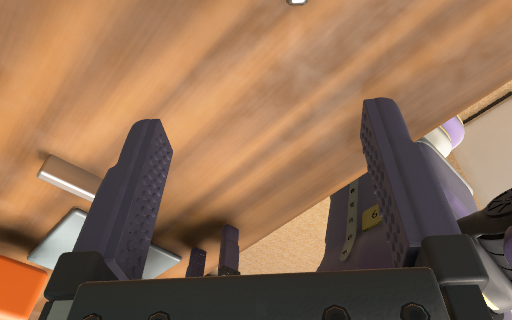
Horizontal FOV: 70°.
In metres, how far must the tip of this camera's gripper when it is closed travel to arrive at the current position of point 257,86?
0.160

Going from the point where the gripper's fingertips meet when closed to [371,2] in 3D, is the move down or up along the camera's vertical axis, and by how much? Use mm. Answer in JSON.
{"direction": "up", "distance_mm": 90}

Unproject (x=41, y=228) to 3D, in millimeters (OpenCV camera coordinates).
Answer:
(-246, 79, 421)

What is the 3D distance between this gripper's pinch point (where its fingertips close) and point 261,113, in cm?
17.3

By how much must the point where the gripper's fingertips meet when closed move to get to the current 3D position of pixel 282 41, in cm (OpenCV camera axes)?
(1.7, -7.1, 12.7)

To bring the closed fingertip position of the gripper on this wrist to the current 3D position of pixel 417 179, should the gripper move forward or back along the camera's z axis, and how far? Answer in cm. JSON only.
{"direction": "back", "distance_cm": 3.7}

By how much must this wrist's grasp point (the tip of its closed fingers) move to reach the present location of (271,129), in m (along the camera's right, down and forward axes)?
(0.011, -0.014, 0.183)

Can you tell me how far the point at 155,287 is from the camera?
71mm

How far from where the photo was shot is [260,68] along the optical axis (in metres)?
0.272

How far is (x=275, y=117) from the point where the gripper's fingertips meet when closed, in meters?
0.176

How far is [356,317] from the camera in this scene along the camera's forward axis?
0.062 meters

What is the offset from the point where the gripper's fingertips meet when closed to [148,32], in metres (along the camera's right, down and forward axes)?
(-0.077, -0.077, 0.125)

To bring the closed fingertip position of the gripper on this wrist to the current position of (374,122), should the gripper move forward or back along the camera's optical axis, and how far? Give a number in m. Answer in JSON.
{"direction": "back", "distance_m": 0.019}

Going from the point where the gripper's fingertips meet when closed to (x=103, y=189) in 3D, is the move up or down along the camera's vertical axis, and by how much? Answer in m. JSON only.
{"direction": "down", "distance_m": 0.020}

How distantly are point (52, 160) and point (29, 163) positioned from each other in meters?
0.031

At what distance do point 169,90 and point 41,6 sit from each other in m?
0.099

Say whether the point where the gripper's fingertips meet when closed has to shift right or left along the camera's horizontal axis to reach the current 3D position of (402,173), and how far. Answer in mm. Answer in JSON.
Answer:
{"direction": "right", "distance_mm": 36}

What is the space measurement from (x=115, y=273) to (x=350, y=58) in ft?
0.738

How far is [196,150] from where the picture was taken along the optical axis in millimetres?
331

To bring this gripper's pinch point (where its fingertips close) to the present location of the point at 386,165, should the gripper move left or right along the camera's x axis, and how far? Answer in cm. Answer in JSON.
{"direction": "right", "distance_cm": 3.3}
